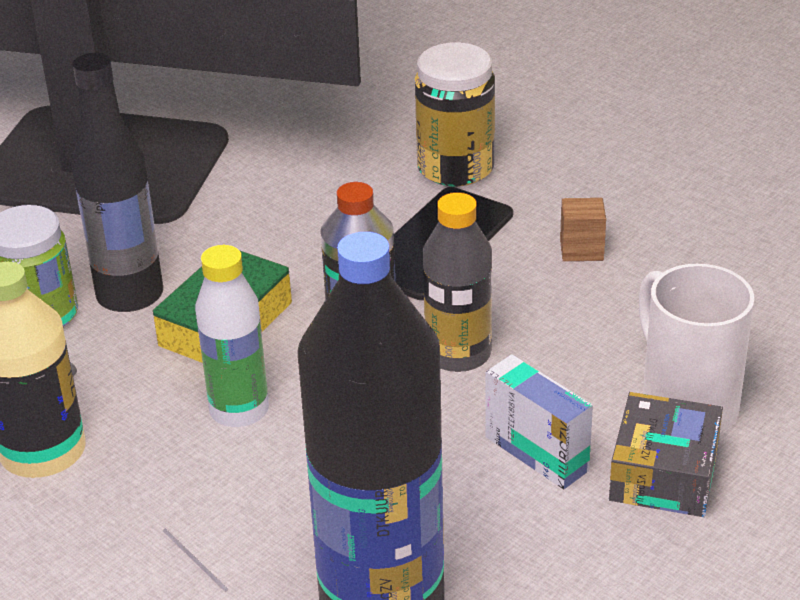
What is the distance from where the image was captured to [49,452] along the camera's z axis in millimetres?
1239

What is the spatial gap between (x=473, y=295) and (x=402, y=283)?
0.141m

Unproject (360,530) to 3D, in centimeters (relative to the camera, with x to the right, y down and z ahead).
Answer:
(-2.5, 14.7, 103.3)

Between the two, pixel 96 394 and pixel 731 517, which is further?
pixel 96 394

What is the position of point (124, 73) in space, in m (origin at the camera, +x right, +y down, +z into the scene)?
(-0.296, -0.243, 1.738)

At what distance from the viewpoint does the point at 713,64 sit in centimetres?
171.8

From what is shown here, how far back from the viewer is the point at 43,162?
1586 millimetres

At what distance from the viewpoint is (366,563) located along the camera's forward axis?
3.449 feet

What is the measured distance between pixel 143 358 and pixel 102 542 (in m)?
0.211

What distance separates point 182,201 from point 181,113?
0.580ft

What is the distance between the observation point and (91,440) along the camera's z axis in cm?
128.2

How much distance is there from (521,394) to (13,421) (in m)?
0.381

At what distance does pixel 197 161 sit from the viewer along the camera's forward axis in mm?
1579

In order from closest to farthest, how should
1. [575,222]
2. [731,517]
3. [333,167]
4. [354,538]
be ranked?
[354,538] → [731,517] → [575,222] → [333,167]

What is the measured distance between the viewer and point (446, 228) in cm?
126.8

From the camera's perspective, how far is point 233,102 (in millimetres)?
1684

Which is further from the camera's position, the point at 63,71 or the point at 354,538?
the point at 63,71
